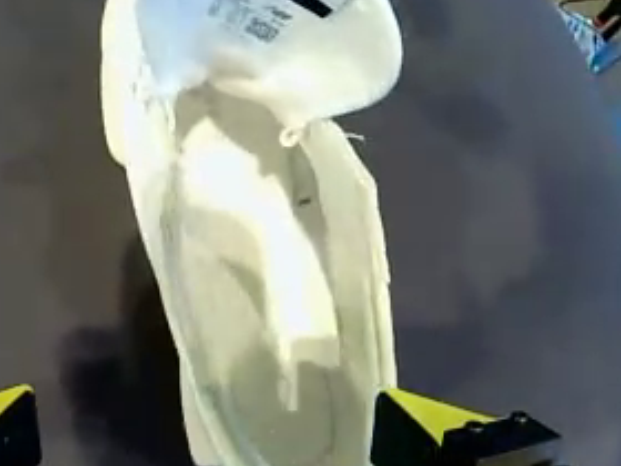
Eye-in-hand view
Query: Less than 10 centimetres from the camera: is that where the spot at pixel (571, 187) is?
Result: No
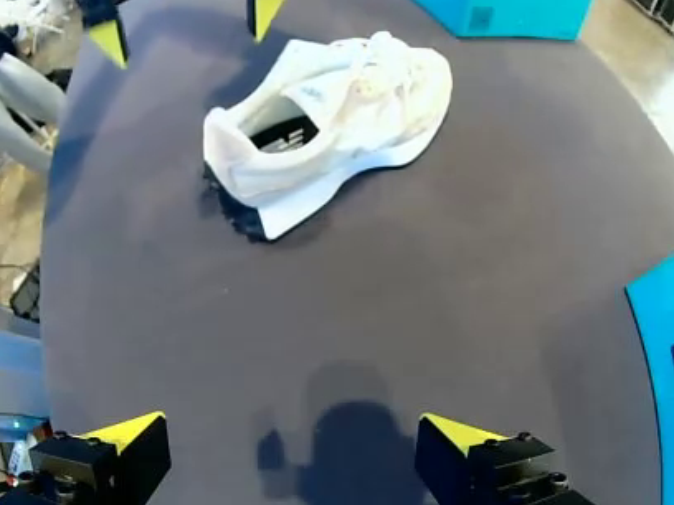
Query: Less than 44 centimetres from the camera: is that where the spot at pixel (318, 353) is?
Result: Yes
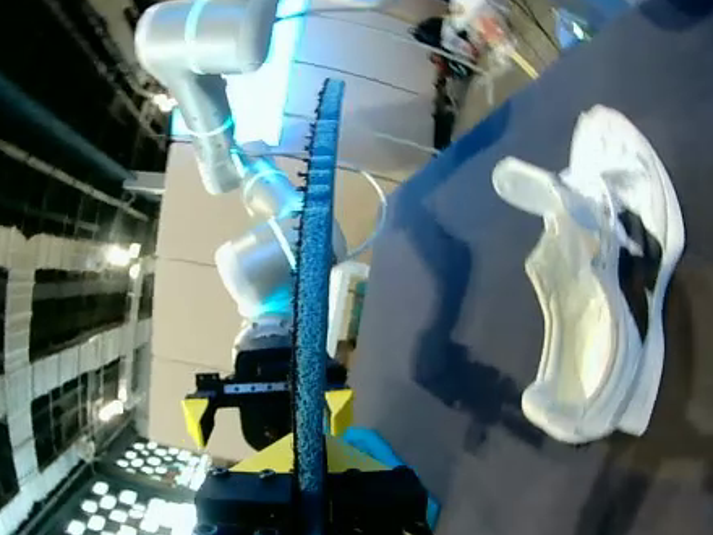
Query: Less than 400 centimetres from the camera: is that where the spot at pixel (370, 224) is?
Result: Yes
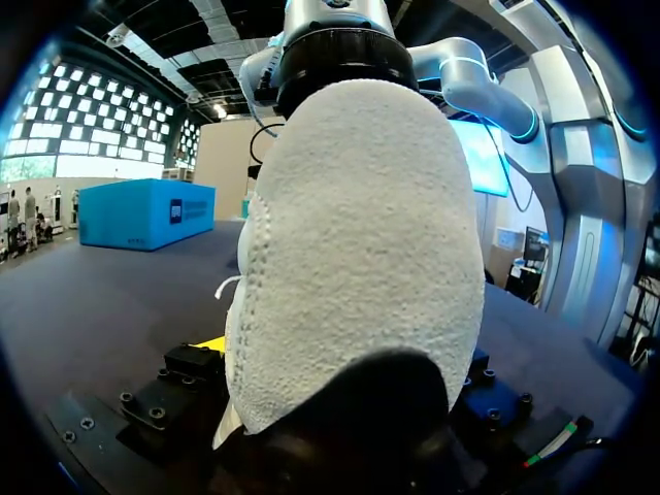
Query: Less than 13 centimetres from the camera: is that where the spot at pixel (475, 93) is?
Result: No
